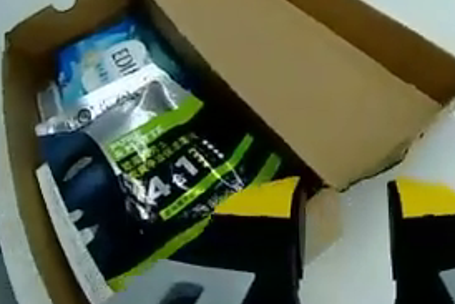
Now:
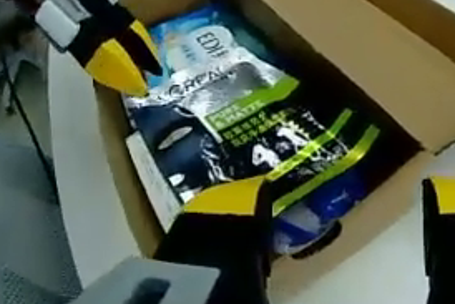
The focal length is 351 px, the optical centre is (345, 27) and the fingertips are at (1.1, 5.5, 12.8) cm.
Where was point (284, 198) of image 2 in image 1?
[177, 239]
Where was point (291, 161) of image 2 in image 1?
[187, 196]
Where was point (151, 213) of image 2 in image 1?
[62, 249]
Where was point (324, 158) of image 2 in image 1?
[221, 193]
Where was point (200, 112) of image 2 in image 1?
[102, 139]
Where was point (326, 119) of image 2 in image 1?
[227, 146]
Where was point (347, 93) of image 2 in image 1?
[246, 119]
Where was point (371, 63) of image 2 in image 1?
[277, 80]
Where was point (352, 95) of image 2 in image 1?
[250, 121]
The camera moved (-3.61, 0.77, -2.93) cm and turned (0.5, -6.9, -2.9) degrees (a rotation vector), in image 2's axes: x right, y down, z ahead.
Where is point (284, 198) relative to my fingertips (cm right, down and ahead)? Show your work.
Same point in image 1: (177, 239)
Lens distortion: too large to triangulate
Depth by eye ≈ 17.4 cm
Right of the camera ≈ -3.3 cm
Down from the camera ≈ 9.4 cm
From the fingertips = (right, down, depth) − fingertips = (-3.3, 9.4, 17.4) − (1.1, 5.5, 12.8) = (-4.4, 3.9, 4.6) cm
Is that point where the fingertips would close? no
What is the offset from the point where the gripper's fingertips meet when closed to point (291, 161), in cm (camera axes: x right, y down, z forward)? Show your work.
Same point in image 1: (187, 196)
Lens distortion: too large to triangulate
Depth by eye ≈ 19.2 cm
Right of the camera ≈ -3.2 cm
Down from the camera ≈ 7.8 cm
From the fingertips = (right, down, depth) − fingertips = (-3.2, 7.8, 19.2) − (1.1, 5.5, 12.8) = (-4.3, 2.3, 6.4) cm
Is that point where the fingertips would close? no
